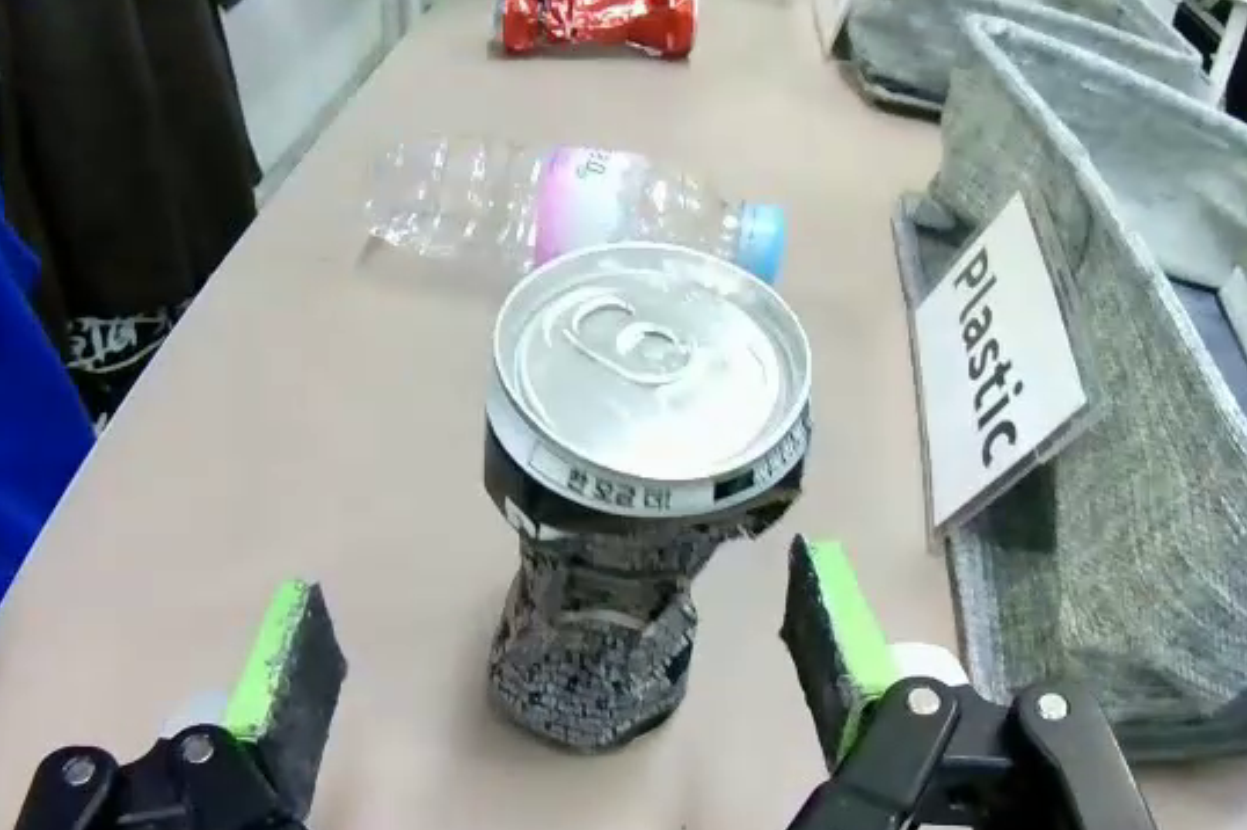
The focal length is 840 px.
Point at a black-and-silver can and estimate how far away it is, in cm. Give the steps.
Location: (650, 395)
Endpoints: (492, 497), (796, 497)
Size in pixels = 796 - 492 = 304 px
Physical size ≈ 5.1 cm
Depth = focal length × physical size / size in pixels = 840 × 5.1 / 304 = 14.1 cm
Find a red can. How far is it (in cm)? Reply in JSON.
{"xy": [650, 12], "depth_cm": 48.0}
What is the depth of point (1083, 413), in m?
0.199
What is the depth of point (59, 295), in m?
0.683
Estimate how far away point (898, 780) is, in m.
0.079
